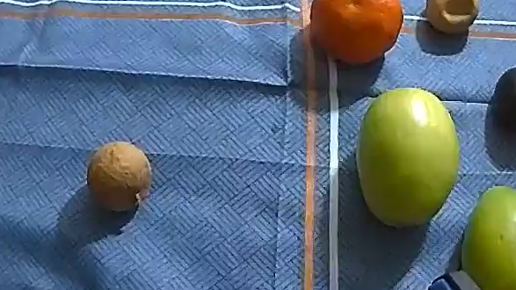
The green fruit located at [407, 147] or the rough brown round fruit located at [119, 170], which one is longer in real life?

The green fruit.

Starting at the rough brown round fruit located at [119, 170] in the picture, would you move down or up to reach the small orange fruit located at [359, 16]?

Up.

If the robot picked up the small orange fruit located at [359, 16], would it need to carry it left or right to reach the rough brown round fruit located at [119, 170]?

Left.

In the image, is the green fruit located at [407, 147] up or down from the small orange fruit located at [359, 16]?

Down.

